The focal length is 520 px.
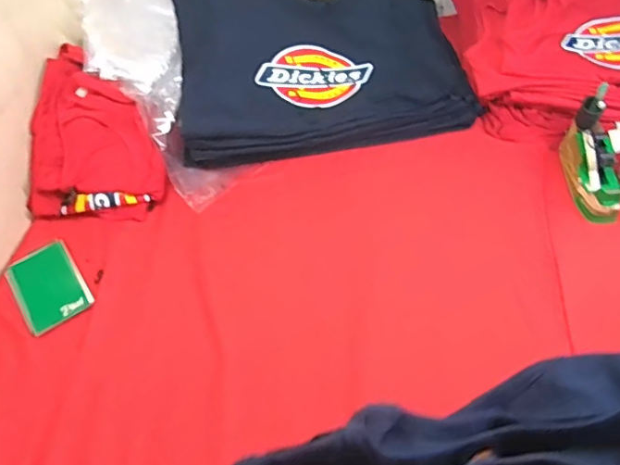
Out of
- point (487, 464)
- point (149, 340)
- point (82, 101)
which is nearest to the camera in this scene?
point (487, 464)

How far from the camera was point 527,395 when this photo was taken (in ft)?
1.42

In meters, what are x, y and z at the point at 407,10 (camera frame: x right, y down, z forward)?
(0.205, -0.465, 1.009)

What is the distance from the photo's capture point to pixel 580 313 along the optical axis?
0.75 m

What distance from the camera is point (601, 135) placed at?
798 millimetres

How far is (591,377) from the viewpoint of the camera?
1.389 feet

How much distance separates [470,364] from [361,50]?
632 millimetres

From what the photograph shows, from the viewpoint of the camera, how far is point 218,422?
0.74m

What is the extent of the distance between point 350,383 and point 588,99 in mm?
596

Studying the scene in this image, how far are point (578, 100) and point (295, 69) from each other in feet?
1.76

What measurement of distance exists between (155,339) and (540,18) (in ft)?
2.81

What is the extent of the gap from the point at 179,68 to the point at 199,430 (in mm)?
595

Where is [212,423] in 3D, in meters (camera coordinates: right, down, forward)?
(-0.116, 0.238, 0.738)

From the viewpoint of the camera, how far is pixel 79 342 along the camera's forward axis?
0.81 m

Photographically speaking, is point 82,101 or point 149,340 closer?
point 149,340

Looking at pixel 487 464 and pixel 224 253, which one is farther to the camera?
pixel 224 253

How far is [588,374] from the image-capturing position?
426 millimetres

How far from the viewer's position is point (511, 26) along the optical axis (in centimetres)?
90.0

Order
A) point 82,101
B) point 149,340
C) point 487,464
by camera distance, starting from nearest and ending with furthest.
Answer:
1. point 487,464
2. point 149,340
3. point 82,101

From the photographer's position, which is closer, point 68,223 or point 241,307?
point 241,307

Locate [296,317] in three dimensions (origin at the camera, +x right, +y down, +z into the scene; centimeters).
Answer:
(-1.2, 11.8, 79.2)

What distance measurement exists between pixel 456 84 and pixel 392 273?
371mm

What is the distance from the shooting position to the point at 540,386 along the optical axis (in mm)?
436
